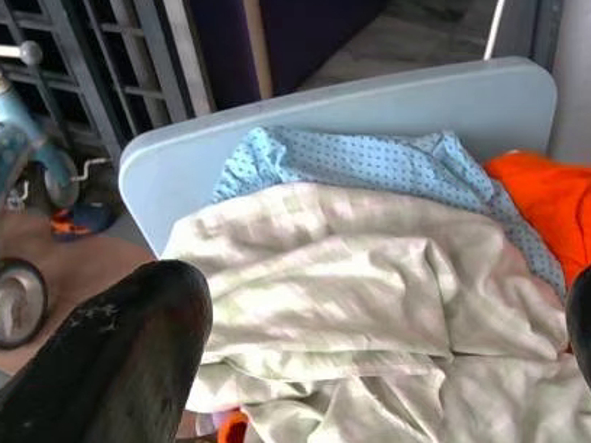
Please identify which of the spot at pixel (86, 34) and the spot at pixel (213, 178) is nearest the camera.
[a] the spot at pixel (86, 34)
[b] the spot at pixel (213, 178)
b

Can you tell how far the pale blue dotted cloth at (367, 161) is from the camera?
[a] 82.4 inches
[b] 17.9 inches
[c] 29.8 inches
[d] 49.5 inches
b

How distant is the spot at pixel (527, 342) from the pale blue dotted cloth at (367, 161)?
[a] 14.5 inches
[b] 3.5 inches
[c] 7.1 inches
c

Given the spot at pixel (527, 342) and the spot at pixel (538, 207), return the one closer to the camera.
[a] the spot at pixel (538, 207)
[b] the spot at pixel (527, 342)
b

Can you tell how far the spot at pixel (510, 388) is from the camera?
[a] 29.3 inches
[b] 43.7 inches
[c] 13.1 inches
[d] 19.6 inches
c

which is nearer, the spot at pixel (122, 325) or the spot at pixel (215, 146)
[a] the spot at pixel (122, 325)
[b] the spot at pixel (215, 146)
a

